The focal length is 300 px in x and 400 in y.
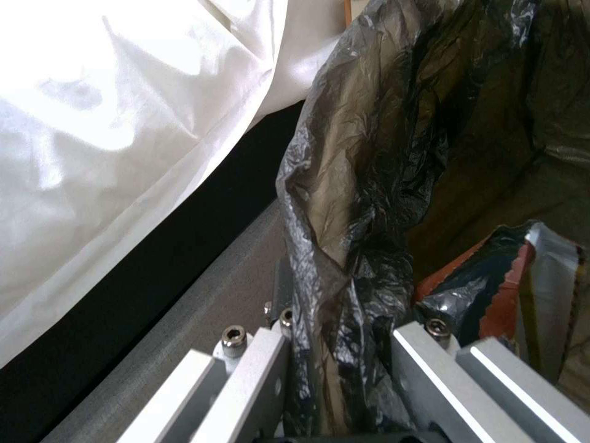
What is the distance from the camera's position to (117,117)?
0.995 ft

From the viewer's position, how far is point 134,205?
13.25 inches

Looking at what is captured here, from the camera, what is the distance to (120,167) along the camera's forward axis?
1.029 ft

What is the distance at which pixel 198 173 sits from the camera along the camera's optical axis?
0.38 m

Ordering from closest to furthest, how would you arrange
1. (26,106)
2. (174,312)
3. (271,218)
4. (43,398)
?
(26,106) < (43,398) < (174,312) < (271,218)

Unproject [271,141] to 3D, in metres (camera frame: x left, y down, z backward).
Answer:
(0.042, -0.113, -0.546)

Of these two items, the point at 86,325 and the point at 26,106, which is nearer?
the point at 26,106

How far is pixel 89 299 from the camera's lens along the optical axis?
14.18 inches

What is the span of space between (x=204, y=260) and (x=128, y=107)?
0.799 feet

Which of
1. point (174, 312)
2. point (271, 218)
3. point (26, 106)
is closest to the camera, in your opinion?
point (26, 106)

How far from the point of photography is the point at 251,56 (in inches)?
15.28

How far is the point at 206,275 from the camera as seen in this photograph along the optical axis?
1.698ft

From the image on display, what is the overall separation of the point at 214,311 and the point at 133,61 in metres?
0.30

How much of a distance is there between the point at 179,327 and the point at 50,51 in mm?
307

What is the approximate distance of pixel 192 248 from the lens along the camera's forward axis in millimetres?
477

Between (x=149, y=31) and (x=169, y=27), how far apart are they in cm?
2.4

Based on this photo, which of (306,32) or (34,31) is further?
(306,32)

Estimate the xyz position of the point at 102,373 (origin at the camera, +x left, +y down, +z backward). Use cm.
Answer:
(26.0, 15.1, -40.5)

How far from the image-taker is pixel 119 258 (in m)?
0.35

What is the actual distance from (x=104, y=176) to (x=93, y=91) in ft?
0.20

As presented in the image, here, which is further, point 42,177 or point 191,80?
point 191,80

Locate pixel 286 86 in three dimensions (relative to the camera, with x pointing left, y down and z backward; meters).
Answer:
(0.012, -0.149, -0.430)

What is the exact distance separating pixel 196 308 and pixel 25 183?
27.0 centimetres
